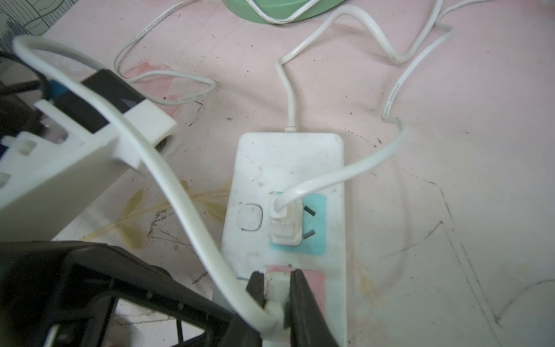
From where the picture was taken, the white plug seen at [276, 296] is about 75mm away.
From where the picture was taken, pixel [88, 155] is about 87mm away.
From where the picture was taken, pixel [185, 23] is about 262mm away.
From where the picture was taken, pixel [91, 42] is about 281mm away.
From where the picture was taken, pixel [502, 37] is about 182mm away.
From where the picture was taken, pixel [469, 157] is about 152mm away.
